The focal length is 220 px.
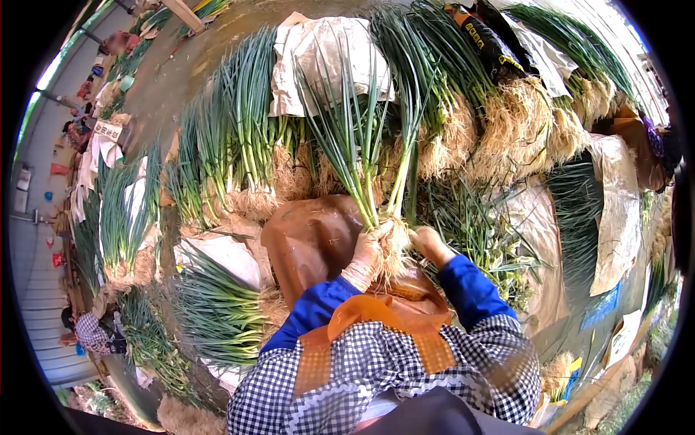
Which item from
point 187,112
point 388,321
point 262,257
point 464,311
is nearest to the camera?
point 388,321

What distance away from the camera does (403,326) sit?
31.6 centimetres

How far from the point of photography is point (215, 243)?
2.934ft

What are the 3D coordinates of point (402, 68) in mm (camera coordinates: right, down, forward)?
(156, -454, 536)

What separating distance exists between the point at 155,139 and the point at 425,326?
2.219m

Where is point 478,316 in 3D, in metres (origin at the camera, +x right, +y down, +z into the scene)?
(0.269, 0.201, 0.379)

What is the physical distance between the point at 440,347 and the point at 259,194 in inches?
22.84

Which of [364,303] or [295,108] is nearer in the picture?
[364,303]

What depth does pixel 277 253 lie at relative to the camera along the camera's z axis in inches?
20.50

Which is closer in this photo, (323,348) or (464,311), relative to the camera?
(323,348)

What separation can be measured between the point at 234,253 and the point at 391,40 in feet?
3.474

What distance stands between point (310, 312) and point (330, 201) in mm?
270

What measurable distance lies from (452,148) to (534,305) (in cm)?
88.2

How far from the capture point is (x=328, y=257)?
54.8 centimetres

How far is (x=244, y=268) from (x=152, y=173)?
1.215m

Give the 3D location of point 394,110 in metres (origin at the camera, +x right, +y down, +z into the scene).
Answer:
(0.126, -0.310, 0.566)

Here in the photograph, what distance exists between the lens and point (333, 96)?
52.2 cm

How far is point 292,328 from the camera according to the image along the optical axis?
39.4cm

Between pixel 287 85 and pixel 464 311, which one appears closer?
pixel 464 311

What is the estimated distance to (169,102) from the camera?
1.268 metres

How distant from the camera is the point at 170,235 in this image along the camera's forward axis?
1.106m

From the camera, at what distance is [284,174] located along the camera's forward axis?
1.981 feet

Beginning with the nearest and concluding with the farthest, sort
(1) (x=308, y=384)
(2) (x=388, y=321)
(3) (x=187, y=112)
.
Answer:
(1) (x=308, y=384)
(2) (x=388, y=321)
(3) (x=187, y=112)
